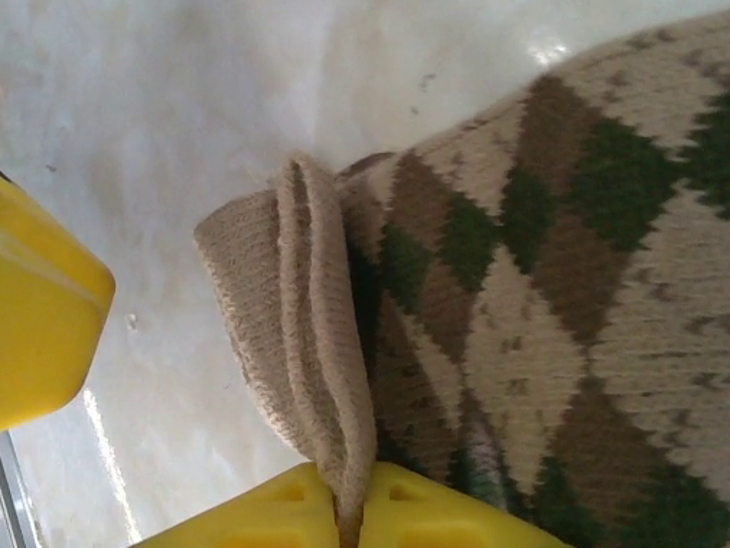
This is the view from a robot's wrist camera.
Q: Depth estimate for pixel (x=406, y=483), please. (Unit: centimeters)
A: 8.2cm
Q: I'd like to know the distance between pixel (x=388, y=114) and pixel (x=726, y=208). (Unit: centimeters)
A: 6.8cm
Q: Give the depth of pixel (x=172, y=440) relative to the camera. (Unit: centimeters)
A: 15.3cm
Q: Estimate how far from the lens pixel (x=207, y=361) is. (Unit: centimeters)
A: 14.5cm
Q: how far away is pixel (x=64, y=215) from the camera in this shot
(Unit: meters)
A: 0.182m
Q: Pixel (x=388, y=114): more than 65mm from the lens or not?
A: yes
